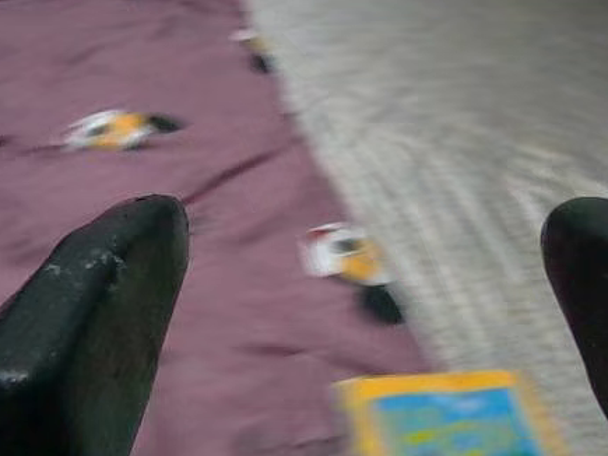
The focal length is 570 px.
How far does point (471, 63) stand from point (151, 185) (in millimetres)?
662

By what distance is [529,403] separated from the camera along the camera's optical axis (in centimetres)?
45.5

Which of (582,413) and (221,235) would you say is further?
(221,235)

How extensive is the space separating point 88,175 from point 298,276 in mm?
247

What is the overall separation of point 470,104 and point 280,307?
0.54m

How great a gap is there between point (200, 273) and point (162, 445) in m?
0.18

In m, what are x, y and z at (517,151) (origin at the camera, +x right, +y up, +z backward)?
(0.299, 0.106, -0.775)

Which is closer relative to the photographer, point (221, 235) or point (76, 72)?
point (221, 235)

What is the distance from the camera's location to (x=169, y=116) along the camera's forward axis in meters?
0.70

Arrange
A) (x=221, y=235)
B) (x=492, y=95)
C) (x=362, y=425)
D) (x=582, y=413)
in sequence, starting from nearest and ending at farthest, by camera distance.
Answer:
(x=362, y=425)
(x=582, y=413)
(x=221, y=235)
(x=492, y=95)

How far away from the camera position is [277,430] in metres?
0.38

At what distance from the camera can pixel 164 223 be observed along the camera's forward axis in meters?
0.09

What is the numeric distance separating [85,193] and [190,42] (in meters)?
0.37

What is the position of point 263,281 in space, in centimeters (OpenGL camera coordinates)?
(-3.5, -4.7, -50.5)

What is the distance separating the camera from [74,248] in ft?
0.24

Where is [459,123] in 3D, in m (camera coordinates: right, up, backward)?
(0.227, 0.152, -0.814)

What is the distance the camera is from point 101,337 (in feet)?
0.22

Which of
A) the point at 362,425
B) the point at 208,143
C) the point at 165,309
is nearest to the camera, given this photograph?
the point at 165,309

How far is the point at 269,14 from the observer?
3.420 ft

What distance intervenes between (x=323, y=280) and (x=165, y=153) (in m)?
0.24

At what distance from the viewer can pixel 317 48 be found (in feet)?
3.14

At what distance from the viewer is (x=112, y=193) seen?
0.57 meters

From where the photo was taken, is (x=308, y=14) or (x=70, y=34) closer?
(x=70, y=34)
